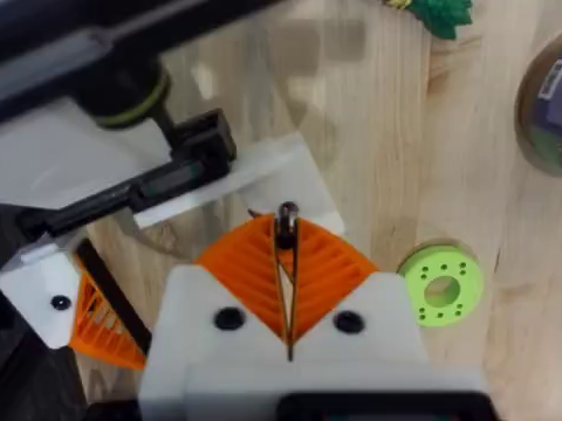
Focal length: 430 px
Q: How far do you reckon the point at [6, 164] is from the purplish label at pixel [555, 81]? No need to be exact. Don't use digits.
A: Thirty-seven centimetres
Q: How far away does the pale wooden table at pixel [485, 211] sit from the point where this was shot? No need to be exact. Don't use digits.
A: Forty-three centimetres
Q: I'd like the distance from the camera to the purplish label at pixel [555, 81]. No need to be exact. Don't use digits.
A: Thirty-three centimetres
Q: Would you say the point at [265, 89] sits under 46 centimetres away from the camera? (Y/N)
A: Y
Q: Distance from camera: which is greater, the point at [319, 151] or the point at [6, 164]?
A: The point at [319, 151]
Q: Work out how far the point at [239, 183] is from the camera's viewpoint. No need to be exact. Don't use digits.
A: Twenty centimetres
Q: Range to the point at [62, 97]? No need to be exact. Don't use digits.
A: Seven centimetres
Q: How far does the camera sit from the point at [426, 142]? No need to be exact. Don't use digits.
A: Thirty-nine centimetres
